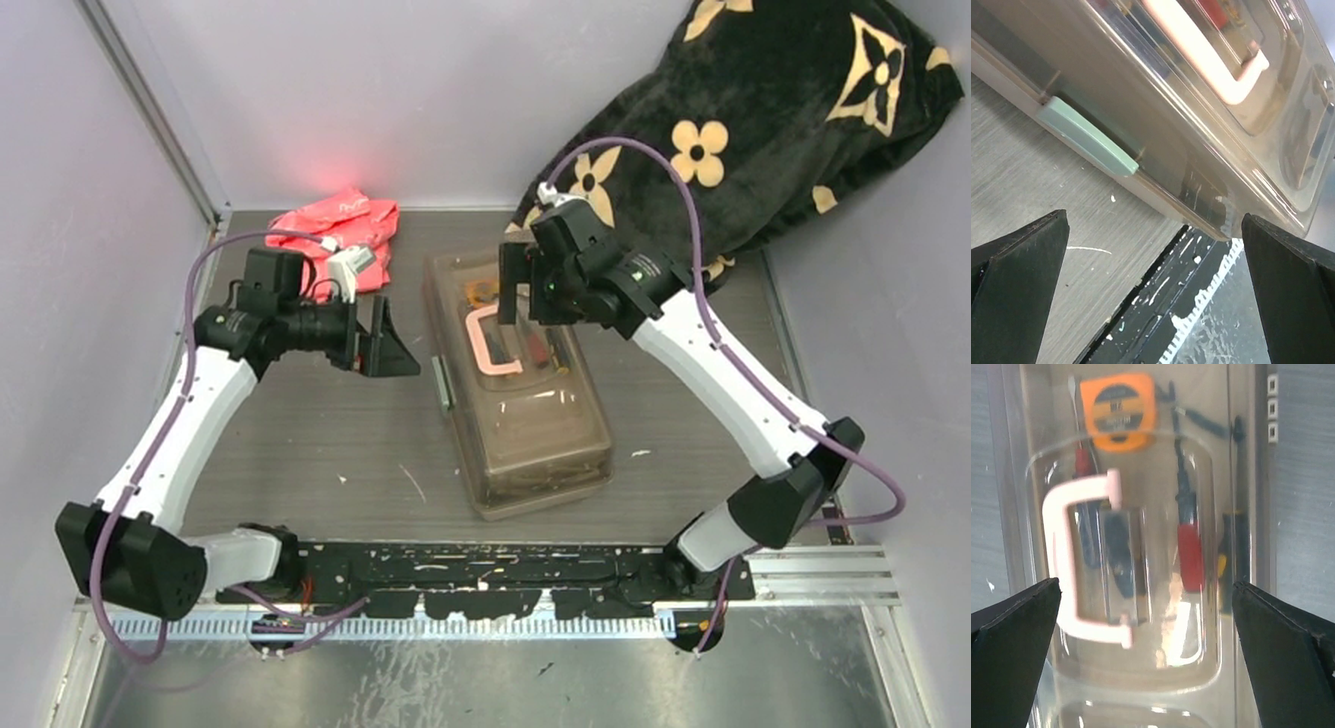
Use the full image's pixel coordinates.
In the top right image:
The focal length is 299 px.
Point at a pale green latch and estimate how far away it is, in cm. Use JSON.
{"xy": [1088, 136], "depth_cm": 23.2}
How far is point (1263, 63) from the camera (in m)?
0.234
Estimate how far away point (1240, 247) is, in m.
0.550
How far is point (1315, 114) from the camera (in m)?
0.305
